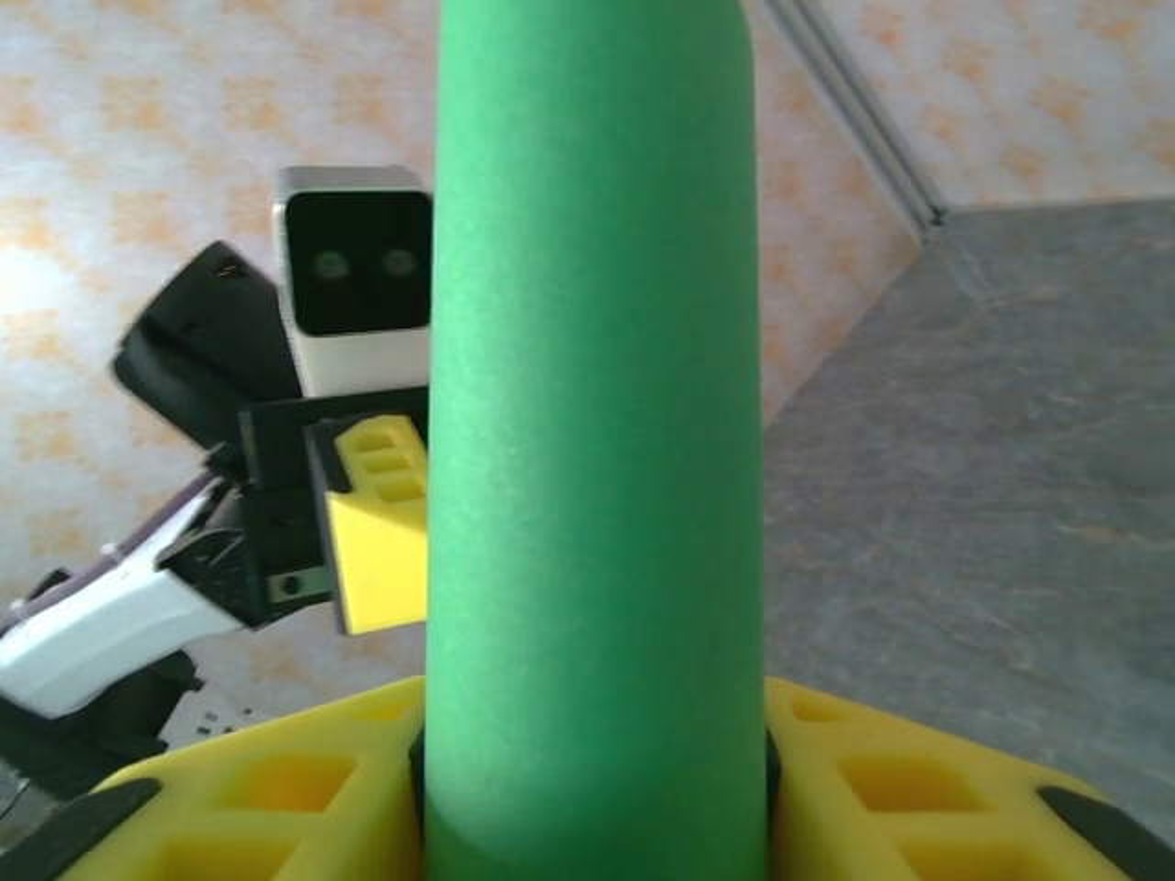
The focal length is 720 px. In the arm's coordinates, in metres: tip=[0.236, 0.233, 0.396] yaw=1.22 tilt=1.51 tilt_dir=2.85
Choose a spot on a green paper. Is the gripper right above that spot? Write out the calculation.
Green paper: at (593, 742)
Going straight down, the gripper lands: below the picture
Error right in the picture ≈ 0.017 m
Error up in the picture ≈ -0.024 m, after correcting for the viewing angle (in raw pixels, the point is above the landing spot)
Picture right, in the arm's axes = (cos(yaw), sin(yaw)) = (cos(1.22), sin(1.22)) = (0.344, 0.939)
Picture up, in the arm's axes = (-sin(yaw), cos(yaw)) = (-0.939, 0.344)
Move = error right · picture right + error up · picture up = 0.017 · (0.344, 0.939) + (-0.024) · (-0.939, 0.344) = (0.028, 0.008) m
New position = tip + move = (0.236, 0.233) + (0.028, 0.008) = (0.264, 0.241) m
Distance to move = √(0.028² + 0.008²) = 0.029 m
Lined up (within 0.02 m)? 0.029 ≥ 0.02, so no
